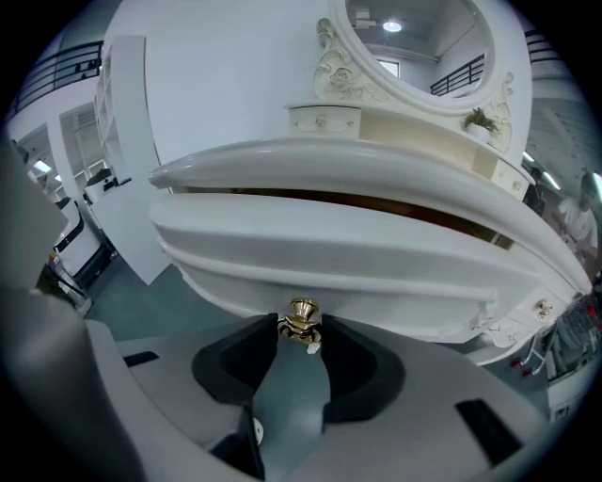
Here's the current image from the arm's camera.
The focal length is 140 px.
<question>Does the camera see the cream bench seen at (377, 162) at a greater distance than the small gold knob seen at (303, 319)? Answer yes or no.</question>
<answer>No.</answer>
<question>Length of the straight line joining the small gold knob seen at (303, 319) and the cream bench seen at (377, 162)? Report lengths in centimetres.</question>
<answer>10.8 cm.</answer>
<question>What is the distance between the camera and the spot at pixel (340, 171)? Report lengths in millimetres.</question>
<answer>72 mm.</answer>
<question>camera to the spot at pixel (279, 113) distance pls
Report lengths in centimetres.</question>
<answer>38.9 cm.</answer>
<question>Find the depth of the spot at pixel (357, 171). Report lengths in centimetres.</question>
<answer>6.9 cm.</answer>
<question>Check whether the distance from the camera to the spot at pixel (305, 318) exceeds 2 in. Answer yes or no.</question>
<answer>Yes.</answer>
